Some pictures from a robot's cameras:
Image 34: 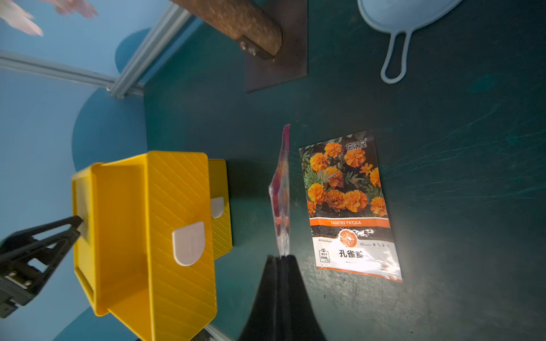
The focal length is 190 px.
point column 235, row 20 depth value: 26cm
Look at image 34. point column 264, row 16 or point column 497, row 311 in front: Point column 497, row 311
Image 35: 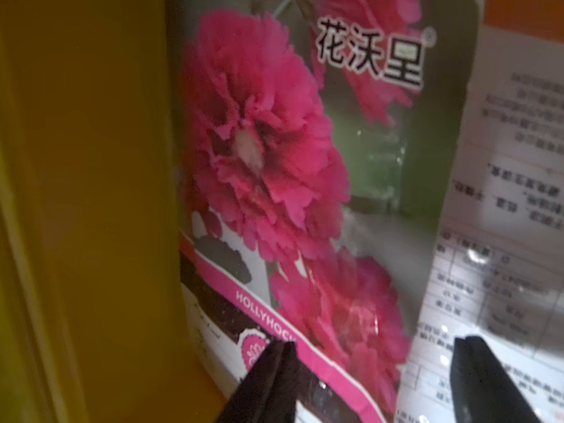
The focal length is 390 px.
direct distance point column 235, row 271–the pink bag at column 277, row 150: 5cm
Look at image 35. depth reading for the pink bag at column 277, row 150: 12cm
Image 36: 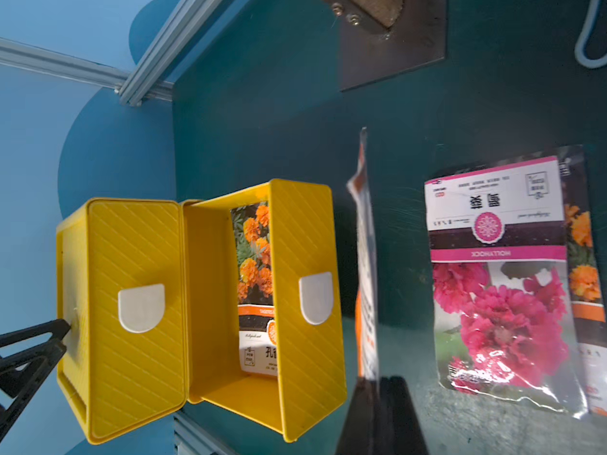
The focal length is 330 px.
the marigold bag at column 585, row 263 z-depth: 19cm
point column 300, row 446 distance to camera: 46cm
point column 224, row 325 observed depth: 41cm
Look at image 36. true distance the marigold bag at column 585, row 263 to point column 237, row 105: 55cm
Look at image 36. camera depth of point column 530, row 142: 22cm
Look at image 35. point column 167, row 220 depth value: 16cm
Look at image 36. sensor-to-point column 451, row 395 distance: 28cm
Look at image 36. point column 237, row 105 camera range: 59cm
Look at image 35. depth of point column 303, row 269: 13cm
